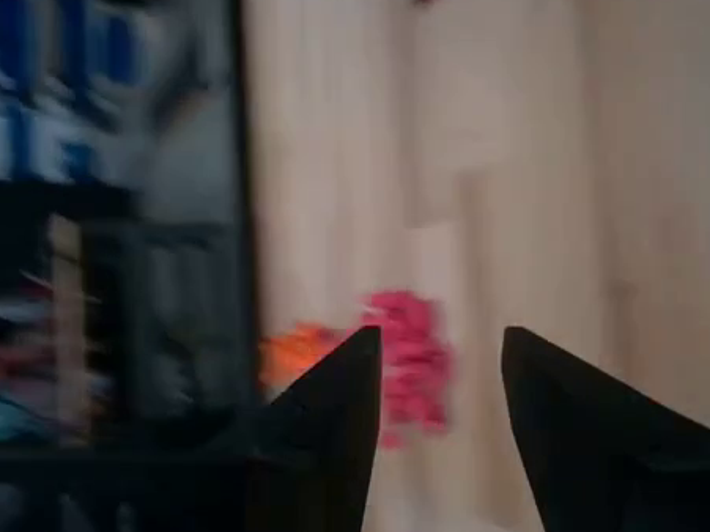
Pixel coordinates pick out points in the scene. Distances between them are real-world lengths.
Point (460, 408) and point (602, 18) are 21.6 cm apart.
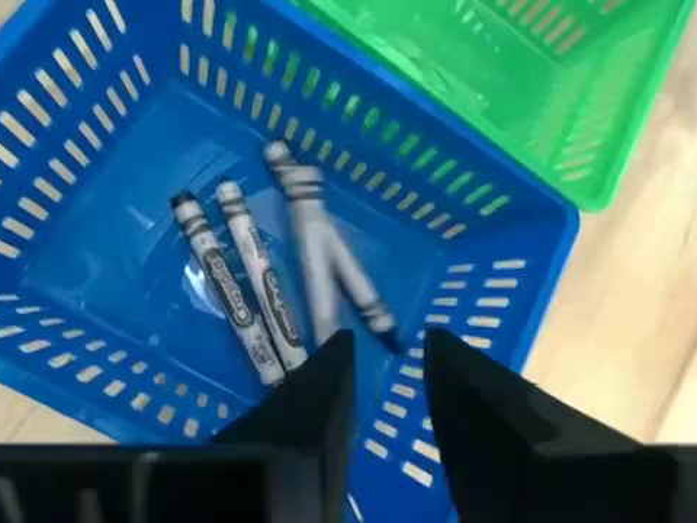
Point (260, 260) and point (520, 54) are 15.4 cm apart.
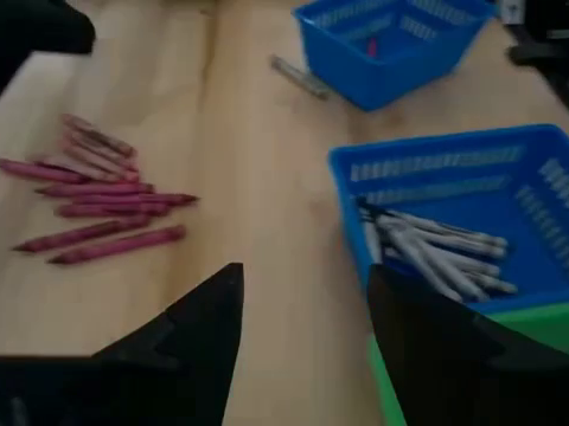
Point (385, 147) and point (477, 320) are 17.8 cm apart.
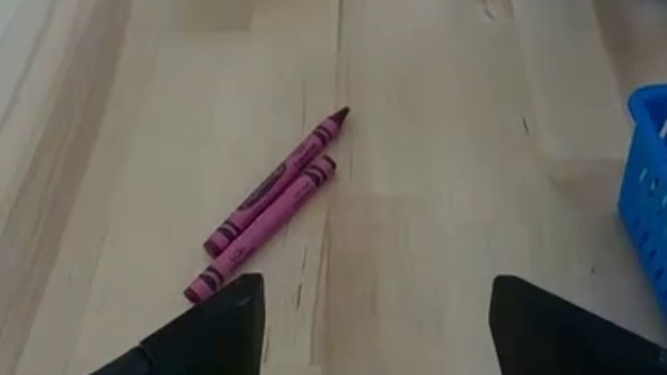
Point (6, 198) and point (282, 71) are 13.8 cm apart.
